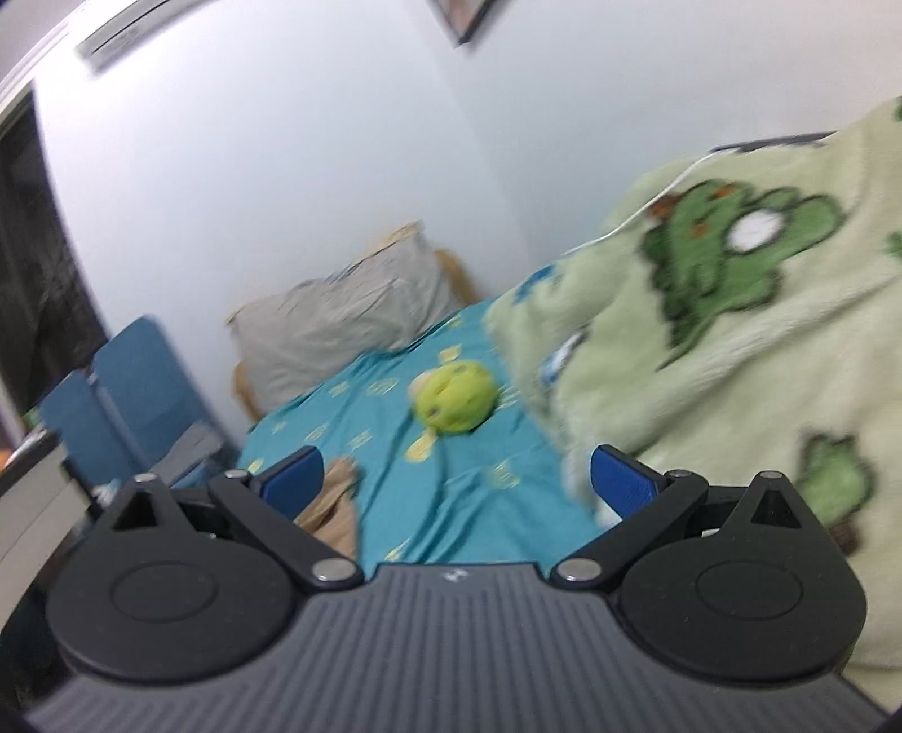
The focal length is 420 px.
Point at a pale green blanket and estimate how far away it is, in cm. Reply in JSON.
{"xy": [740, 347], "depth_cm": 17.8}
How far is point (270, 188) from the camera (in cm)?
118.8
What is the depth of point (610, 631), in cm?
4.3
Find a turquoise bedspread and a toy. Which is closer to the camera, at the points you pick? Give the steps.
Turquoise bedspread: pixel (483, 494), depth ~ 48.7 cm
Toy: pixel (452, 398), depth ~ 63.7 cm
Comparison: 48.7 < 63.7
Answer: turquoise bedspread
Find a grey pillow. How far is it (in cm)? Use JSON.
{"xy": [299, 337], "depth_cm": 111.3}
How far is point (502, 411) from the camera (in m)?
0.644
